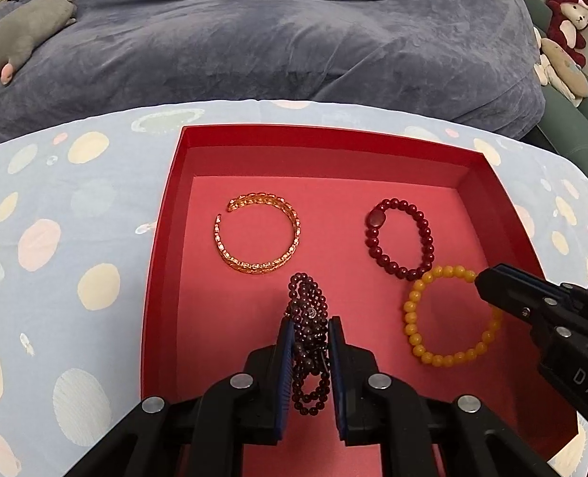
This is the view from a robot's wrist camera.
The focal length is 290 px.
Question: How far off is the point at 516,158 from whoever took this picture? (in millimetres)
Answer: 316mm

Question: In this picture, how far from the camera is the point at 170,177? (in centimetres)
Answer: 15.1cm

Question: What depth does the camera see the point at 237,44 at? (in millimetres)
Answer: 549mm

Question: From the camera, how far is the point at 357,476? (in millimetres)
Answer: 120mm

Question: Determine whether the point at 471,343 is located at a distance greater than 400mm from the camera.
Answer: no

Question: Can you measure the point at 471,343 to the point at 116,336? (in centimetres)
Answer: 23.4cm

